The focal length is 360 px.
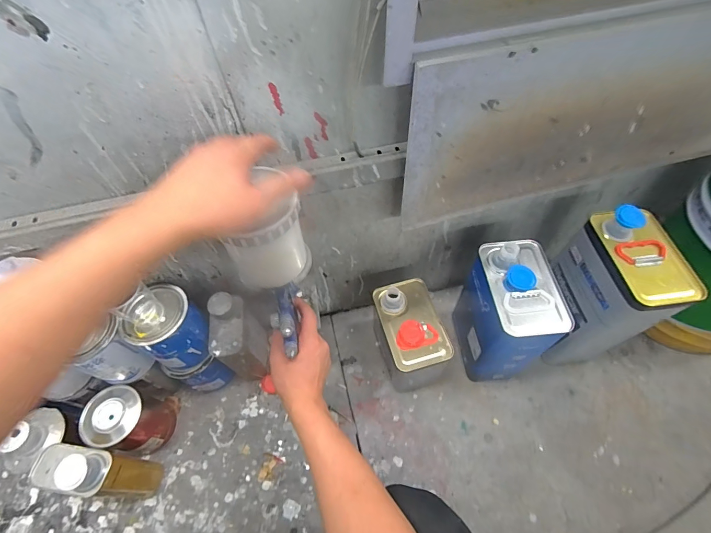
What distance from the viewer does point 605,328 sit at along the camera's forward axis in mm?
606

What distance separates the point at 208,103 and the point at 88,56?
0.347ft

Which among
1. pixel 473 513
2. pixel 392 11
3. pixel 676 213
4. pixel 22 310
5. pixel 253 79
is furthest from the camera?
pixel 676 213

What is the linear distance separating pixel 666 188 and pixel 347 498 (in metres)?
0.810

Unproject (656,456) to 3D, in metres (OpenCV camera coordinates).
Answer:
(0.562, 0.355, 0.666)

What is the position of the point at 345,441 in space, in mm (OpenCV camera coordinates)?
(-12, 207, 422)

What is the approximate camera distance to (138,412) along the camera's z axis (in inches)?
24.45

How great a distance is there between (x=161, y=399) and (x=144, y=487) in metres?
0.161

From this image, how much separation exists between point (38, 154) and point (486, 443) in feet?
2.678

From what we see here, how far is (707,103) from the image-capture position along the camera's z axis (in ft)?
1.675

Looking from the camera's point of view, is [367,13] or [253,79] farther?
[253,79]

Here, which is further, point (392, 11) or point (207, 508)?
point (207, 508)

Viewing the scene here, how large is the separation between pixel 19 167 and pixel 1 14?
0.557 feet

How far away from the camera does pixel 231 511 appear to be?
648mm

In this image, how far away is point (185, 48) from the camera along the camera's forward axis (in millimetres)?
342

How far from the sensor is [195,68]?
35.8 cm

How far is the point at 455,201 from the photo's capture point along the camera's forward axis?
55.4 cm

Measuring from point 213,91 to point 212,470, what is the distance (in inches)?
26.35

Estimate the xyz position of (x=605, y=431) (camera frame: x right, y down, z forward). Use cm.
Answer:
(48.4, 32.0, 69.0)

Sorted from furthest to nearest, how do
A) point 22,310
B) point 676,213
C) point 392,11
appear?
point 676,213 → point 392,11 → point 22,310

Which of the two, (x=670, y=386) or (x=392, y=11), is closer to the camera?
(x=392, y=11)

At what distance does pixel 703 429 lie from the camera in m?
0.699

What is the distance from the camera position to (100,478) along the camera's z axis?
53.7 centimetres
